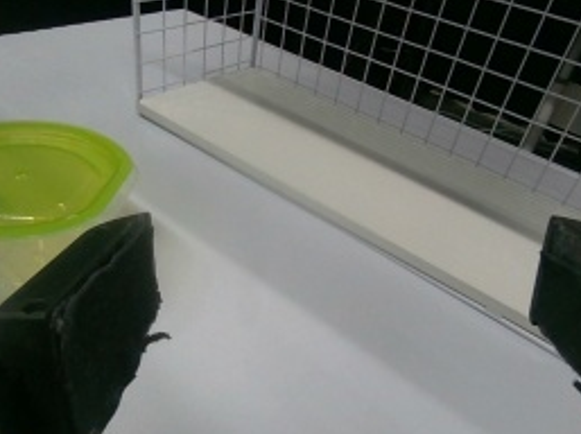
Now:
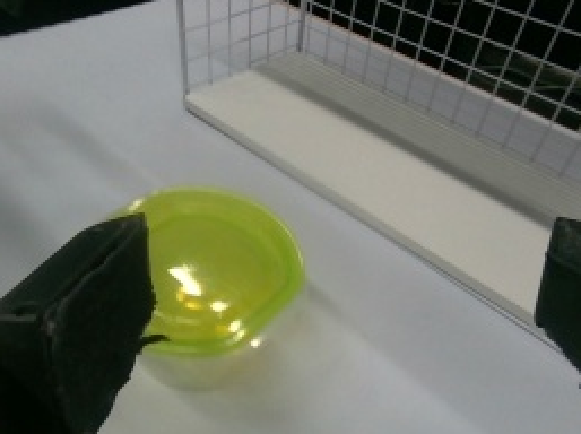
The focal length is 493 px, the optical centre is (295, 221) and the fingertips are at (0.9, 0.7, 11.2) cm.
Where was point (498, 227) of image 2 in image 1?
[453, 221]
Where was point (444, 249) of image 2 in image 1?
[404, 240]
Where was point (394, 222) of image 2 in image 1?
[354, 216]
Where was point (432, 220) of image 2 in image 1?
[391, 214]
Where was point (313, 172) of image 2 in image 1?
[271, 171]
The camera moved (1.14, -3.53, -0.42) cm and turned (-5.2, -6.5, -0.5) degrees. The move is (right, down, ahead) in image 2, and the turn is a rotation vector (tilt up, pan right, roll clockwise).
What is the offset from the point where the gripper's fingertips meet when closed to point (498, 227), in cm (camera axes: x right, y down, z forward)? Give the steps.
Same point in image 1: (453, 221)
Lens distortion: small
Corrected for the turn = (453, 221) rotated by (5.2, 6.5, 0.5) degrees = (518, 177)
Disparity in y = 177 - 227 = -50 px
Pixels from centre = 177 - 221 = -44 px
Depth = (focal length * move down - pixels from centre * move ahead) / disparity = (493 * (-3.53) - (-44) * (-0.42)) / (-50) = (-1740.29 - 18.48) / (-50) = -1758.77 / (-50) = 35.2 cm
Right of the camera = (x - centre x) * depth / focal length = (498 - 295) * 35.2 / 493 = 14.5 cm
Down from the camera = (y - centre y) * depth / focal length = (227 - 221) * 35.2 / 493 = 0.4 cm
Offset = (right, down, depth) - fingertips = (14.5, 0.4, 35.2) - (0.9, 0.7, 11.2) = (13.6, -0.3, 24.0) cm
Between the fingers? no
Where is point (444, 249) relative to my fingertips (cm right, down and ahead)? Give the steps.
Same point in image 1: (404, 240)
Lens distortion: small
Corrected for the turn = (404, 240) rotated by (5.2, 6.5, 0.5) degrees = (465, 196)
Disparity in y = 196 - 249 = -53 px
Pixels from centre = 196 - 221 = -25 px
Depth = (focal length * move down - pixels from centre * move ahead) / disparity = (493 * (-3.53) - (-25) * (-0.42)) / (-53) = (-1740.29 - 10.5) / (-53) = -1750.79 / (-53) = 33.0 cm
Right of the camera = (x - centre x) * depth / focal length = (444 - 295) * 33.0 / 493 = 10.0 cm
Down from the camera = (y - centre y) * depth / focal length = (249 - 221) * 33.0 / 493 = 1.9 cm
Offset = (right, down, depth) - fingertips = (10.0, 1.9, 33.0) - (0.9, 0.7, 11.2) = (9.1, 1.2, 21.8) cm
Between the fingers? no
